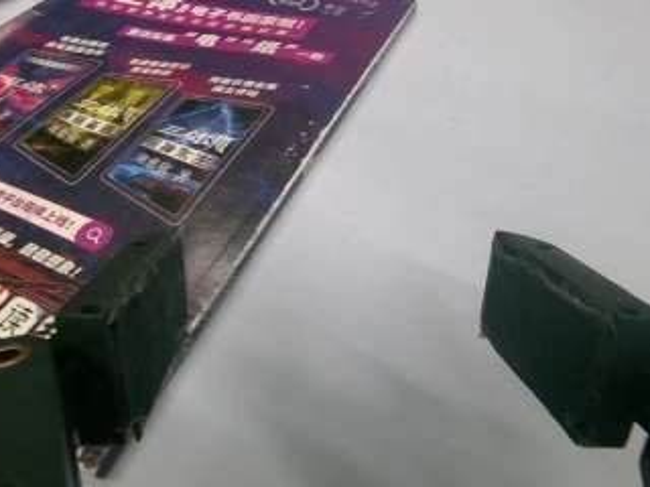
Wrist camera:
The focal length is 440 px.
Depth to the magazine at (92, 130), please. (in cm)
~17.5 cm
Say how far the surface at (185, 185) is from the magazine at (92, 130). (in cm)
~5.5 cm
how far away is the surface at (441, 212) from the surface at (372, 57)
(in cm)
~9.2 cm
